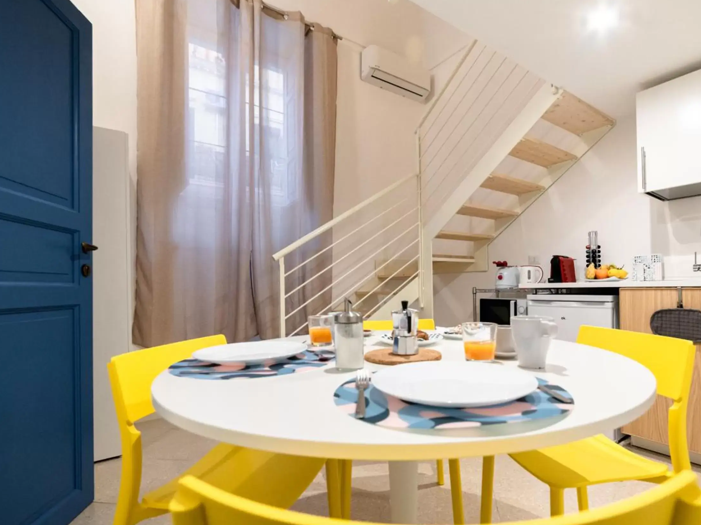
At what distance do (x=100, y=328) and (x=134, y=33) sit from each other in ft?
6.56

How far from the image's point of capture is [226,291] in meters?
3.13

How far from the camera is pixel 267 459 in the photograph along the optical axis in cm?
106

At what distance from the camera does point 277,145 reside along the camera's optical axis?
3415 mm

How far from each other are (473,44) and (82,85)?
243 cm

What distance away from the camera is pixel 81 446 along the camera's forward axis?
71.8 inches

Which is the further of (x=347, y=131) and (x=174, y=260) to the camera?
(x=347, y=131)

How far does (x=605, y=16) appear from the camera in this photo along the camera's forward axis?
190 cm

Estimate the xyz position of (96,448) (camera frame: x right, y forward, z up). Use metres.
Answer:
(-1.29, 2.27, -0.97)

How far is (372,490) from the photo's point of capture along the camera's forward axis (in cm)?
180

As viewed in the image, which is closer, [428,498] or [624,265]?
[428,498]

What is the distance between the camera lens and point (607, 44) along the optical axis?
6.82 ft

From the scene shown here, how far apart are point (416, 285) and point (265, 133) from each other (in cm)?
166

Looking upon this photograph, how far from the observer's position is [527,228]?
3.46m

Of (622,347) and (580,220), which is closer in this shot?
(622,347)

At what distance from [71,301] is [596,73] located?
2.93m

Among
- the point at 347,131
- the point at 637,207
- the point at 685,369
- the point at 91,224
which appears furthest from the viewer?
the point at 347,131

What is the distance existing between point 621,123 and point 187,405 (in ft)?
11.0

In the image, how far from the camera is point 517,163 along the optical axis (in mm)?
3543

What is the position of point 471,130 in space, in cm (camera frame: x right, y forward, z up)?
(124, 412, 133)

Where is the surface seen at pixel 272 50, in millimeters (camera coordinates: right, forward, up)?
(-577, 3414, 1642)

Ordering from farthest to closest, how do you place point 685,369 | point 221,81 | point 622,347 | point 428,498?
1. point 221,81
2. point 428,498
3. point 622,347
4. point 685,369

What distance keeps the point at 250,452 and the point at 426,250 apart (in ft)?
8.22
